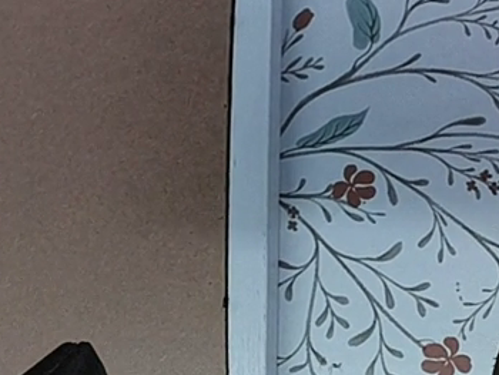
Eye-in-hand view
Q1. displacement to the brown board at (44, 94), fingertip origin, gripper axes
I need it in centimetres. Return JSON. Count right and up and forward as positive.
A1. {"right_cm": -11.9, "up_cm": 0.9, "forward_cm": 13.8}

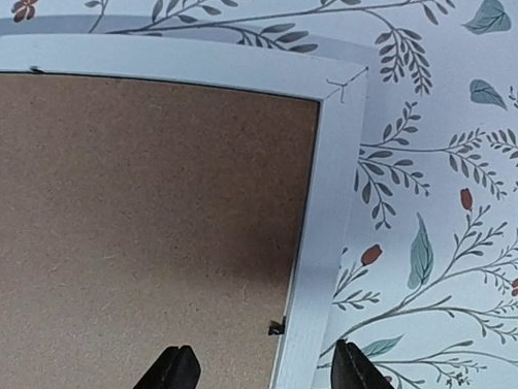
Q2. displacement to the brown board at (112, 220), fingertip origin, gripper axes
I need it in centimetres. Return JSON. Use signs: + is right and up and forward.
A2. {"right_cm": -5.4, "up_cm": 2.2, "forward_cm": 4.3}

